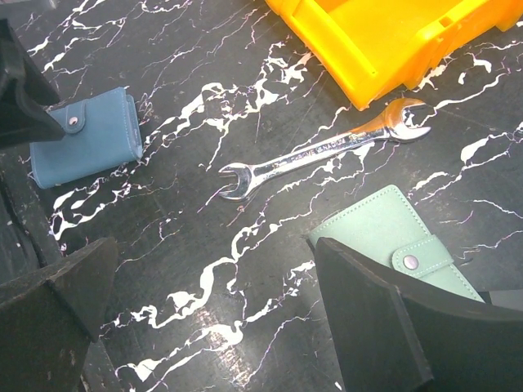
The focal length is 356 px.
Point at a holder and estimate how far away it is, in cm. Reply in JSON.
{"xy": [87, 135], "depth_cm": 32.9}
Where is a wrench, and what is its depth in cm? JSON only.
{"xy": [321, 151], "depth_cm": 30.0}
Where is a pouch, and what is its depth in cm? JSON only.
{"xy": [395, 237], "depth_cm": 24.3}
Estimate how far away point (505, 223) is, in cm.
25.6
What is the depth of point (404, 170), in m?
0.283
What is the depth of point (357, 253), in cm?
11.9
